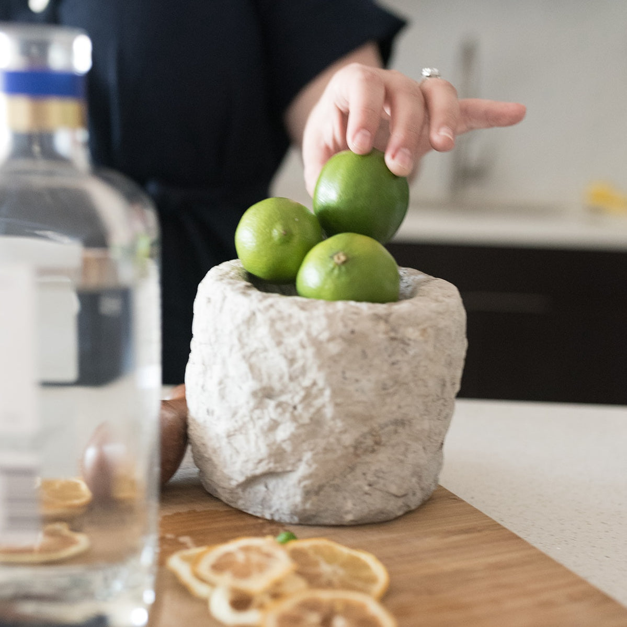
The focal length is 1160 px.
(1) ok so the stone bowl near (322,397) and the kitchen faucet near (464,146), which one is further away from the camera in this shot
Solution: the kitchen faucet
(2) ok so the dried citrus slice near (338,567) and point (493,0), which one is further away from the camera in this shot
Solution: point (493,0)
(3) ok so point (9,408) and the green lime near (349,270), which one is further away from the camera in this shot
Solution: the green lime near (349,270)
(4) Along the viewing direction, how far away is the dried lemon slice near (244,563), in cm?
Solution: about 59.7cm
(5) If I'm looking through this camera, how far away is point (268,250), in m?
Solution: about 0.686m
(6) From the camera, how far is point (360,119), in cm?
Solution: about 72.7cm
